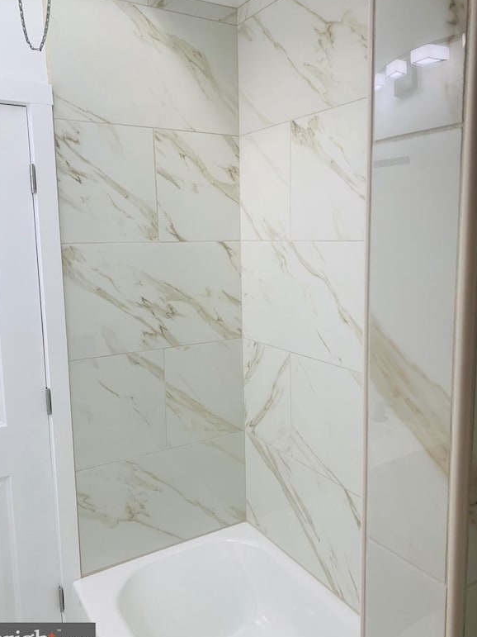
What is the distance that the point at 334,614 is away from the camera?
67.2 inches

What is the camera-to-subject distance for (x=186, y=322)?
204 centimetres

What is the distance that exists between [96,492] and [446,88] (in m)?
1.77

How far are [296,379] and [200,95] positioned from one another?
1.10 metres

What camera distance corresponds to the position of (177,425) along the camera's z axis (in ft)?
6.76

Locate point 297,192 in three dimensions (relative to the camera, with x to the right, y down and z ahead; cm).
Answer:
(20, -42, 177)

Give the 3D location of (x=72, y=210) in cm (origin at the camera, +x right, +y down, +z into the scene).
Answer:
(-55, -36, 178)

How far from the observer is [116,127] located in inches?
71.9

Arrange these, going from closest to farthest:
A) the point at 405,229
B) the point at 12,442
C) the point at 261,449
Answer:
the point at 405,229 < the point at 12,442 < the point at 261,449

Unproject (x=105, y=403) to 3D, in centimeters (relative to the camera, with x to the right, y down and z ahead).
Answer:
(-47, 30, 191)

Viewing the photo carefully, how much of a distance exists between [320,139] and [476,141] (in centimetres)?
117

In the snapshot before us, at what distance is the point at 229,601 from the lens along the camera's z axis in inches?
79.8

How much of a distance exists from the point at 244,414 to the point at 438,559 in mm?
1616

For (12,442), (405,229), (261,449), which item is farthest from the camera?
(261,449)

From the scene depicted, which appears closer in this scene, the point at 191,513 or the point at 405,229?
the point at 405,229

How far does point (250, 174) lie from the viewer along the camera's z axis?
203 cm

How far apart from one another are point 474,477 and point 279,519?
1569 mm

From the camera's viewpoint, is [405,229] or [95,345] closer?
[405,229]

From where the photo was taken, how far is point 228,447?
2.19m

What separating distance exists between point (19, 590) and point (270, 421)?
104cm

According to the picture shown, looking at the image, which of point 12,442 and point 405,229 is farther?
point 12,442

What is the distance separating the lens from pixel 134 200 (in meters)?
1.88

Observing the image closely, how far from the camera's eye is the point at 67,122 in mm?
1746
